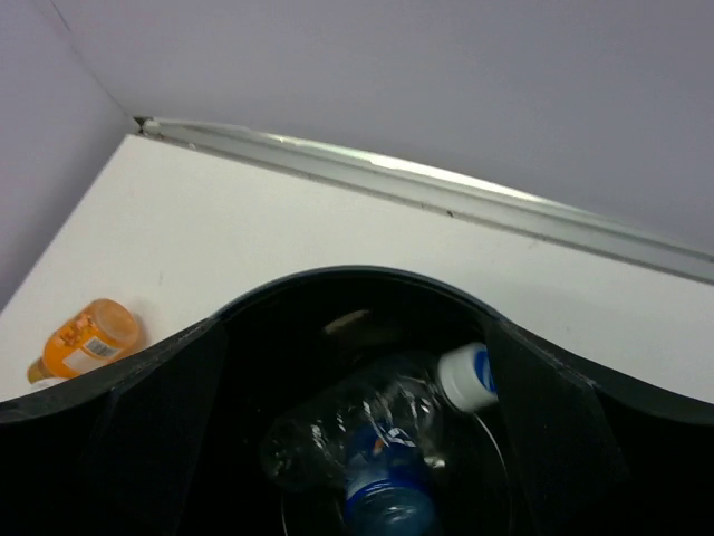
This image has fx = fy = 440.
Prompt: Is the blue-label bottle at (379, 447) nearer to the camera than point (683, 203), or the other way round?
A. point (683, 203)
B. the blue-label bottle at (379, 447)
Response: B.

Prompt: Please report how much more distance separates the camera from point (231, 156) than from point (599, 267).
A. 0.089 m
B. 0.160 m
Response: B.

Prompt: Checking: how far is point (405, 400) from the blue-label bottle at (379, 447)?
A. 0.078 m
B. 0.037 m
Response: B.

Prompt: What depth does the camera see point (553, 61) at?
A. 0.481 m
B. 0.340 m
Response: B.

